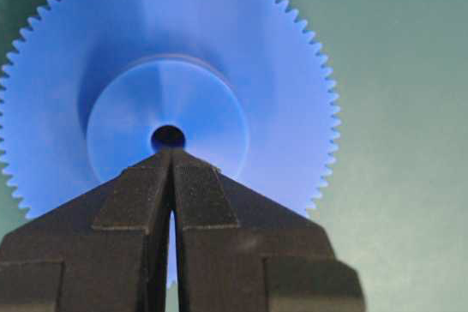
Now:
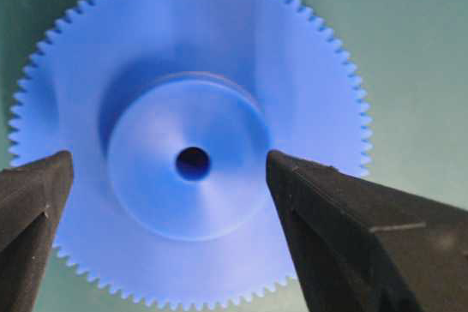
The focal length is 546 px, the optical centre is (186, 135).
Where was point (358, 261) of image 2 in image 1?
on the gripper
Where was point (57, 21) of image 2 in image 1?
[38, 8]
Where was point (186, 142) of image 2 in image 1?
[161, 121]
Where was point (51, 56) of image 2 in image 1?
[31, 42]
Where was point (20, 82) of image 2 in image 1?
[3, 67]
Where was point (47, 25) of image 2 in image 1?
[29, 11]
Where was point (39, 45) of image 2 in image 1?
[21, 31]
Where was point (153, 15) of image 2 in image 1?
[128, 1]
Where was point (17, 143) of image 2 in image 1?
[1, 127]
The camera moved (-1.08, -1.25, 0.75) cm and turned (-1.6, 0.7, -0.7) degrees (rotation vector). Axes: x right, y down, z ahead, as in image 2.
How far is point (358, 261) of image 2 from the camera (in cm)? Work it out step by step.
Same point in image 1: it moves with the camera, so can't triangulate
Depth by eye ≈ 9.8 cm
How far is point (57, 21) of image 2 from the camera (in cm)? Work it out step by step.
Same point in image 1: (38, 8)
Lens distortion: small
With the camera's turn undone = (38, 8) rotated by (1.6, -0.7, 0.7) degrees = (31, -11)
Disparity in y = -11 - 21 = -32 px
Pixels from centre = -11 - 135 = -146 px
Depth = (focal length * move down - pixels from centre * move ahead) / disparity = (546 * (-1.25) - (-146) * 0.75) / (-32) = (-682.5 - (-109.5)) / (-32) = -573 / (-32) = 17.9 cm
